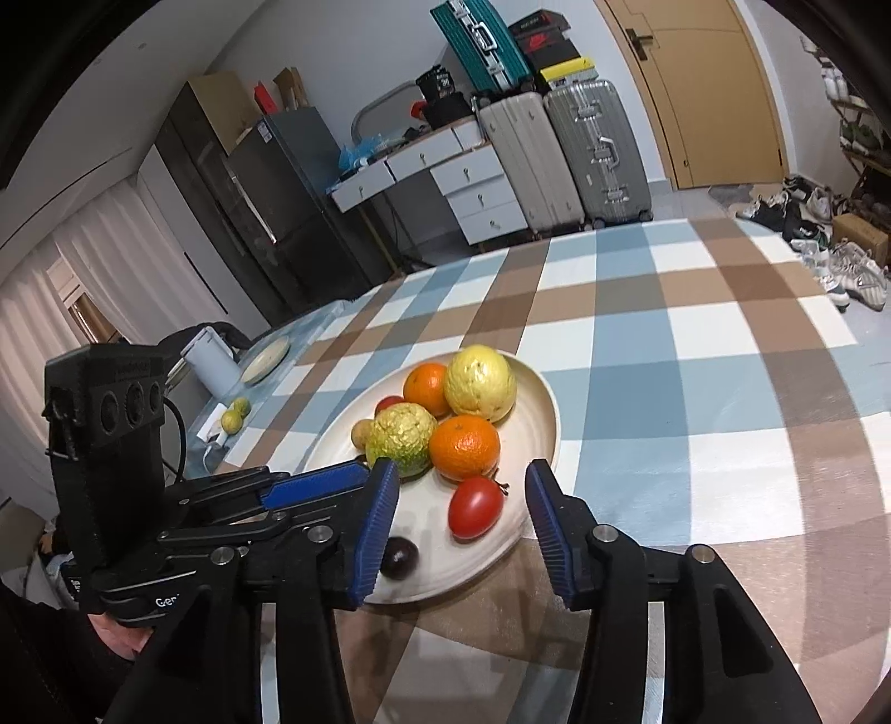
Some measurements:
**Question:** Rotate the picture so its left edge becomes the top. Is the white jug now below or above the red tomato located at (474, 507)?
**Answer:** Above.

**Question:** Which way would a fan aimed from the red tomato located at (474, 507) at the white jug push the air, left or right as seen by the camera?
**Answer:** Left.

**Question:** Would the red tomato located at (474, 507) need a longer hook than the white jug to pull it in to the camera?
**Answer:** No.

**Question:** If you ran a tape measure from the lens to each object, which of the red tomato located at (474, 507) or the white jug would give the larger reading?
**Answer:** The white jug.

**Question:** Using screen coordinates where y increases downward, is the dy needed to move a cursor from the white jug to the red tomato located at (474, 507) negative or positive?
**Answer:** Positive.

